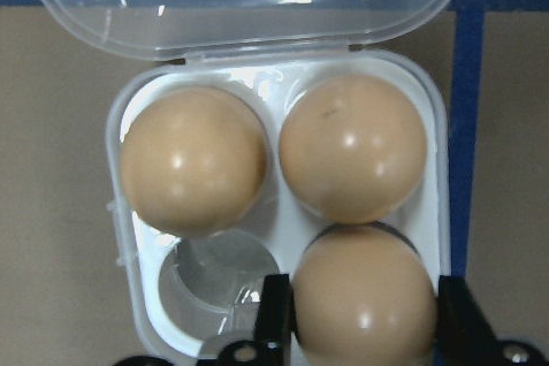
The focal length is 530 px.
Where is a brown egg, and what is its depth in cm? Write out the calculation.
Pixel: (363, 289)
Endpoints: (295, 316), (435, 302)
Apparent size = √((435 - 295)² + (316 - 302)²) = 141 px
Actual size ≈ 3.8 cm
Distance from the camera = focal length · actual size / apparent size = 530 · 3.8 / 141 = 14.3 cm
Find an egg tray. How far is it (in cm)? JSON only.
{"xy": [268, 83], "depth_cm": 15.3}
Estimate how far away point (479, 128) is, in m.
0.19
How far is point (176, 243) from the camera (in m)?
0.17
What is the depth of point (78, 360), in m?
0.21
